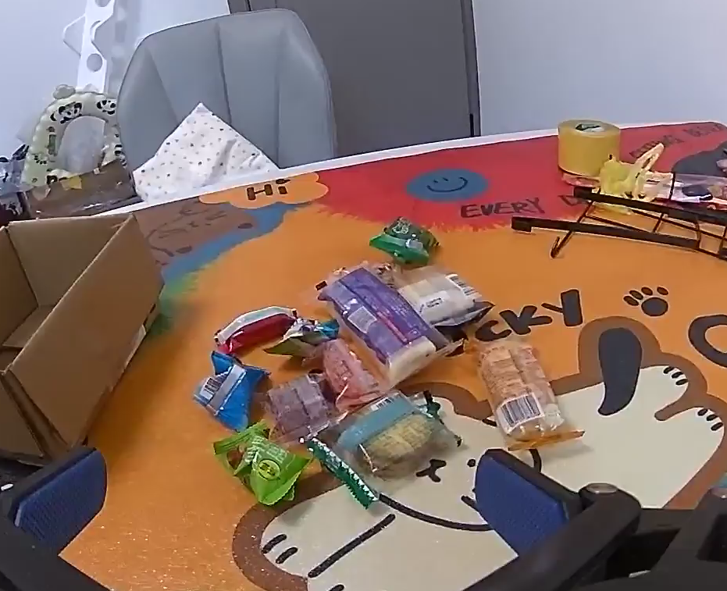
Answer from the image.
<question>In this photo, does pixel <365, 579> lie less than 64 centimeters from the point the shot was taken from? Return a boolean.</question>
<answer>True</answer>
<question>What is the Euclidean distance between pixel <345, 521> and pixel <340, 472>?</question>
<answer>3.3 centimeters.</answer>
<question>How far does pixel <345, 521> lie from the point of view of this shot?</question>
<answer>32.6 centimeters.</answer>
